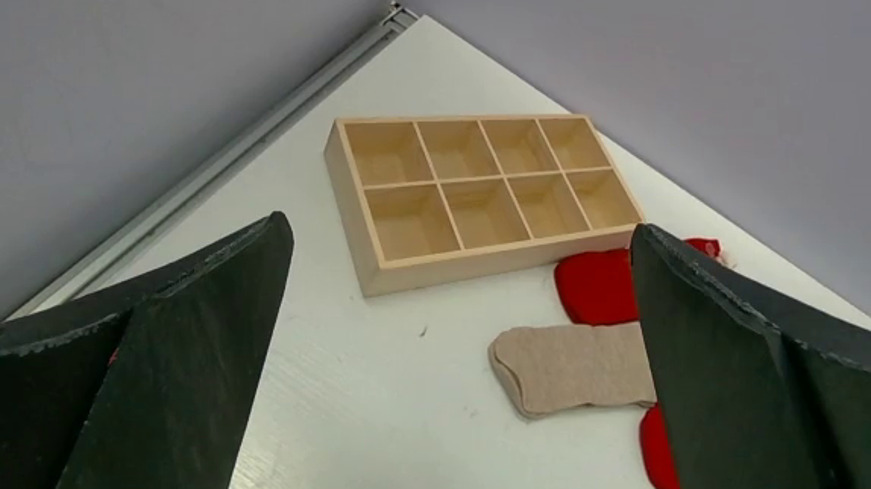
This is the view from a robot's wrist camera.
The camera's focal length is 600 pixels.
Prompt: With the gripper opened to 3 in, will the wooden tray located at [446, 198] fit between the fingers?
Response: No.

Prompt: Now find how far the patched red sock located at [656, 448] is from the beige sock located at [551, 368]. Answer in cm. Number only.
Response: 11.9

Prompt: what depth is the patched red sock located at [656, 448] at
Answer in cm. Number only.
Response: 53.0

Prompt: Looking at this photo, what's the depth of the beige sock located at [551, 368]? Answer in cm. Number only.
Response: 53.4

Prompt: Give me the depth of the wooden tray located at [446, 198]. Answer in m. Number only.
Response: 0.583

